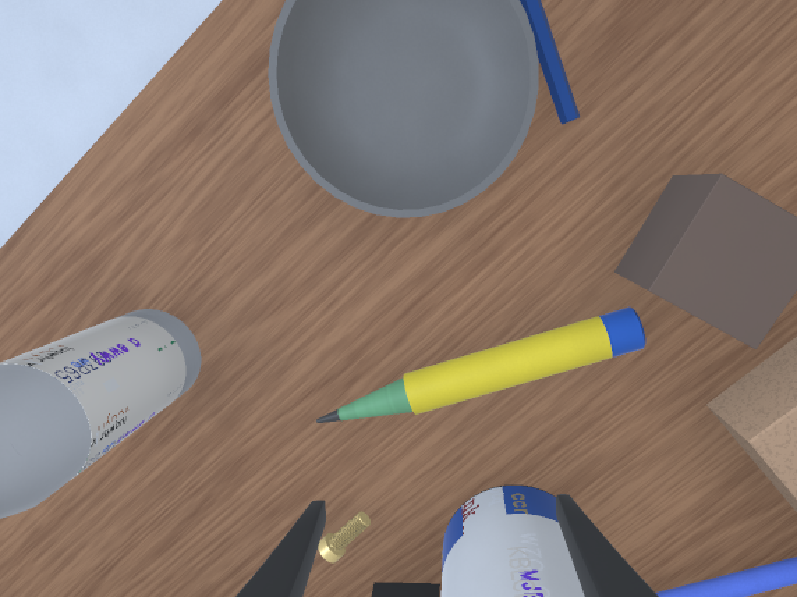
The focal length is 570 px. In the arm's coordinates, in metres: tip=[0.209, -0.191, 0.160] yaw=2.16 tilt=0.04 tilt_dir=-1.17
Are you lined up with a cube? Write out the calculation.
Cube: pixel (722, 253)
Where the gripper would land: (445, 404)
Error right in the image ~ 0.097 m
Error up in the image ~ 0.065 m
Image right, in the arm's axes = (cos(yaw), sin(yaw)) = (cos(2.16), sin(2.16)) = (-0.556, 0.831)
Image up, in the arm's axes = (-sin(yaw), cos(yaw)) = (-0.831, -0.556)
Move = error right * image right + error up * image up = 0.097 * (-0.556, 0.831) + 0.065 * (-0.831, -0.556) = (-0.108, 0.044) m
Goal = tip + move = (0.209, -0.191) + (-0.108, 0.044) = (0.101, -0.147) m
Distance to move = sqrt((-0.108)**2 + 0.044**2) = 0.117 m
Lined up (within 0.02 m)? 0.117 >= 0.02, so no
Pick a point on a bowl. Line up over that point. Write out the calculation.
Bowl: pixel (403, 89)
Where the gripper would land: (445, 404)
Error right in the image ~ -0.014 m
Error up in the image ~ 0.127 m
Image right, in the arm's axes = (cos(yaw), sin(yaw)) = (cos(2.16), sin(2.16)) = (-0.556, 0.831)
Image up, in the arm's axes = (-sin(yaw), cos(yaw)) = (-0.831, -0.556)
Move = error right * image right + error up * image up = -0.014 * (-0.556, 0.831) + 0.127 * (-0.831, -0.556) = (-0.098, -0.082) m
Goal = tip + move = (0.209, -0.191) + (-0.098, -0.082) = (0.111, -0.273) m
Distance to move = sqrt((-0.098)**2 + (-0.082)**2) = 0.128 m
Lined up before moving (within 0.02 m)? 0.128 >= 0.02, so no
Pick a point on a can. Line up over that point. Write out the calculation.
Can: pixel (512, 578)
Where the gripper would land: (445, 404)
Error right in the image ~ 0.023 m
Error up in the image ~ -0.045 m
Image right, in the arm's axes = (cos(yaw), sin(yaw)) = (cos(2.16), sin(2.16)) = (-0.556, 0.831)
Image up, in the arm's axes = (-sin(yaw), cos(yaw)) = (-0.831, -0.556)
Move = error right * image right + error up * image up = 0.023 * (-0.556, 0.831) + (-0.045) * (-0.831, -0.556) = (0.025, 0.044) m
Goal = tip + move = (0.209, -0.191) + (0.025, 0.044) = (0.234, -0.147) m
Distance to move = sqrt(0.025**2 + 0.044**2) = 0.051 m
Lined up before moving (within 0.02 m)? 0.051 >= 0.02, so no
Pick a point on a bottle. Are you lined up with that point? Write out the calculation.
Bottle: pixel (85, 400)
Where the gripper would land: (445, 404)
Error right in the image ~ -0.111 m
Error up in the image ~ 0.027 m
Image right, in the arm's axes = (cos(yaw), sin(yaw)) = (cos(2.16), sin(2.16)) = (-0.556, 0.831)
Image up, in the arm's axes = (-sin(yaw), cos(yaw)) = (-0.831, -0.556)
Move = error right * image right + error up * image up = -0.111 * (-0.556, 0.831) + 0.027 * (-0.831, -0.556) = (0.039, -0.107) m
Goal = tip + move = (0.209, -0.191) + (0.039, -0.107) = (0.248, -0.298) m
Distance to move = sqrt(0.039**2 + (-0.107)**2) = 0.114 m
Lined up (within 0.02 m)? 0.114 >= 0.02, so no
